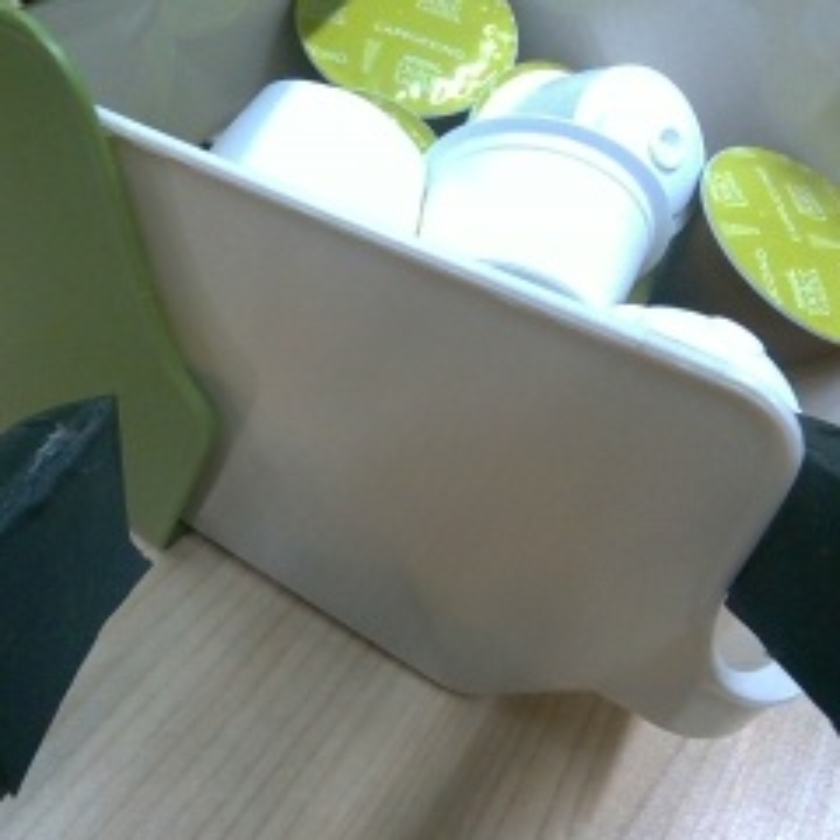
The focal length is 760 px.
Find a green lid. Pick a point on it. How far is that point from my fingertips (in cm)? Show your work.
Where the fingertips would meet: pixel (414, 471), depth ≈ 11.4 cm
Green lid: pixel (414, 50), depth ≈ 18.3 cm
Forward = object depth - fingertip depth = 18.3 - 11.4 = 6.9 cm
Right of the fingertips ≈ 0.6 cm
Down from the fingertips ≈ -9.7 cm
Total distance = sqrt(forward^2 + right^2 + down^2) = sqrt(6.9^2 + 0.6^2 + (-9.7)^2) = 11.9 cm
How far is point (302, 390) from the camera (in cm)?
10.6
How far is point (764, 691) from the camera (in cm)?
9.9
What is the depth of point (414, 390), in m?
0.09
